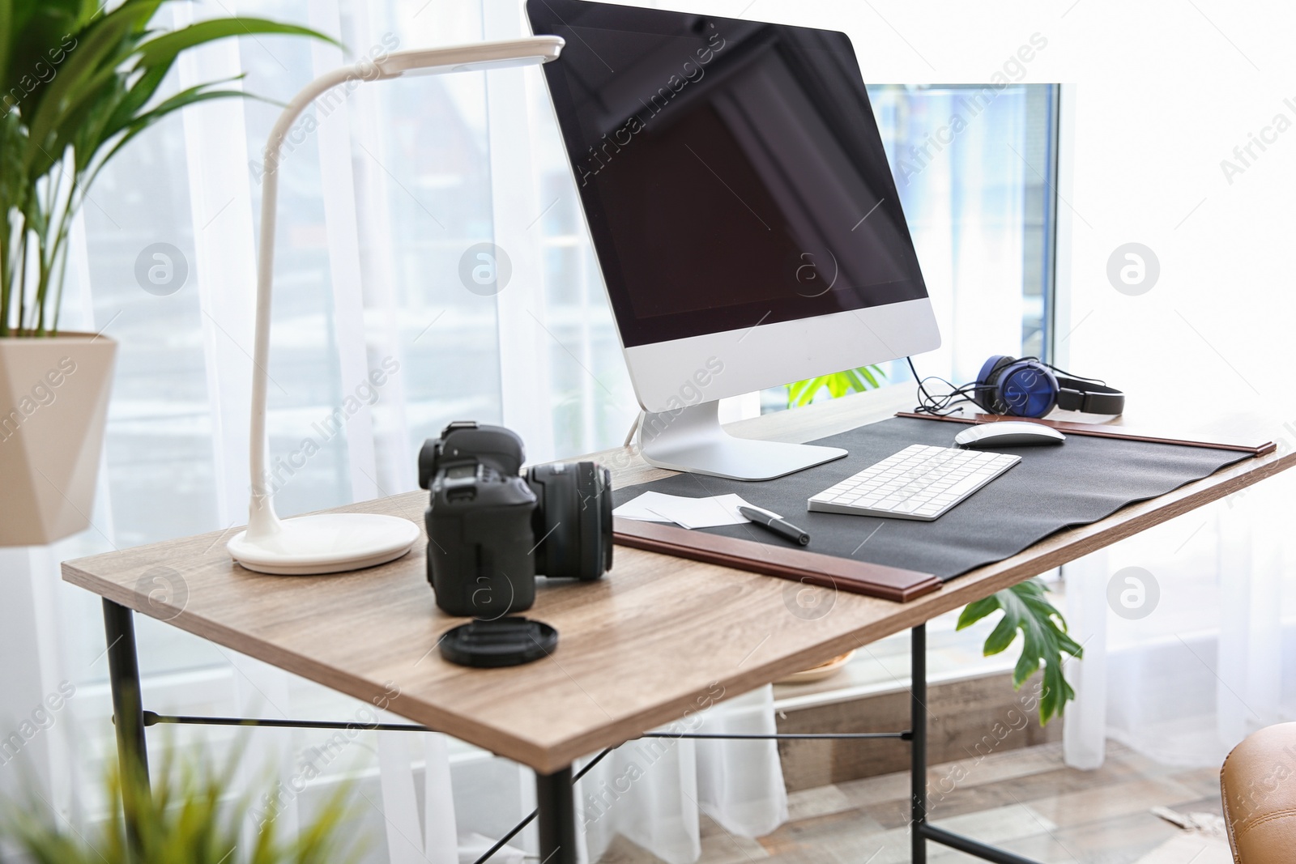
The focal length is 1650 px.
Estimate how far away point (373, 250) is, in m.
2.03
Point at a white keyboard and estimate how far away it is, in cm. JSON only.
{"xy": [913, 483], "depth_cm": 145.7}
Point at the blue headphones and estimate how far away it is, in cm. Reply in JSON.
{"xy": [1040, 389], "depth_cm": 178.4}
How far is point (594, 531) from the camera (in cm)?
124.1
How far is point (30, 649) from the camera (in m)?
1.89
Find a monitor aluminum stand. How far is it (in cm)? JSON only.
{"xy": [719, 449], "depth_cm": 163.6}
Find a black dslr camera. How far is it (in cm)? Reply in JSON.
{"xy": [507, 520], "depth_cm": 116.1}
